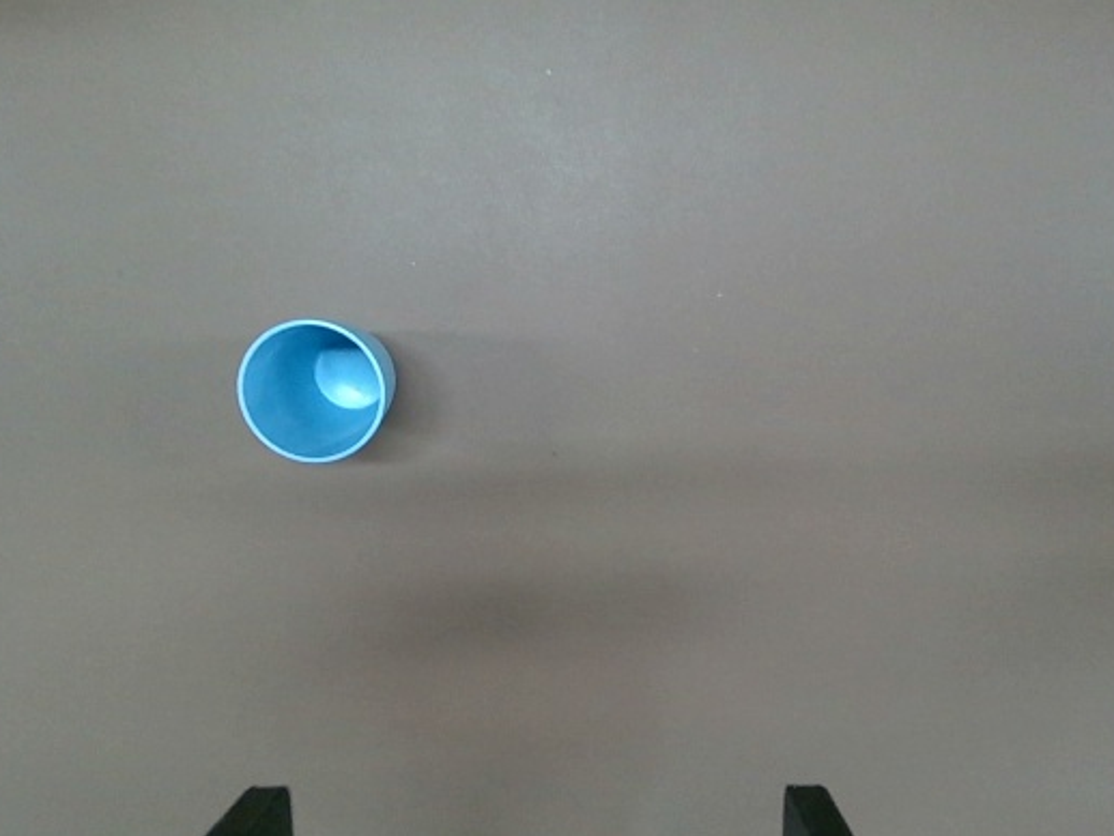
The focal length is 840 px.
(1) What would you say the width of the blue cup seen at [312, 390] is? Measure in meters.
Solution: 0.093 m
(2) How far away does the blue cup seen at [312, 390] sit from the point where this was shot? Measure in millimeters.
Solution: 540 mm
